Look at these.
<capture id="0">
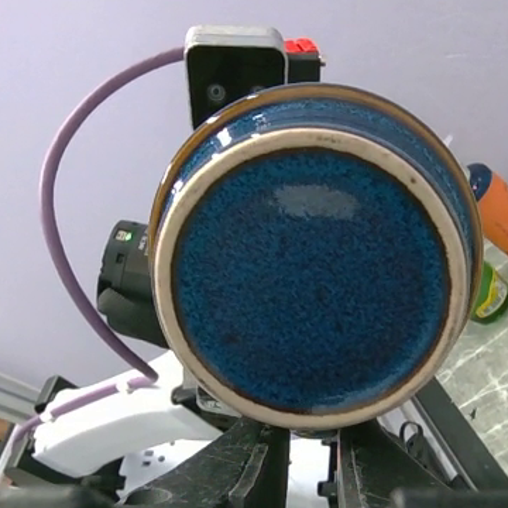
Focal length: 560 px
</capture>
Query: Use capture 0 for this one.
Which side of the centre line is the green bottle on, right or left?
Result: right
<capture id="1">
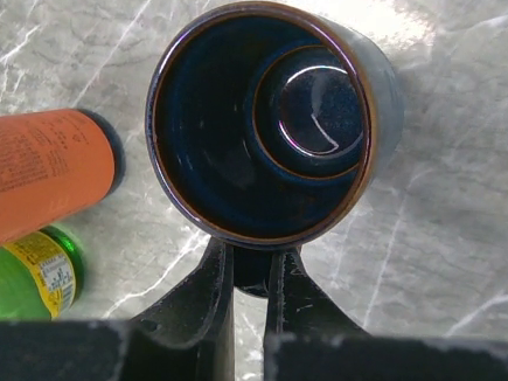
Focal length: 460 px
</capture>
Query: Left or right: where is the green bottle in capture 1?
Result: left
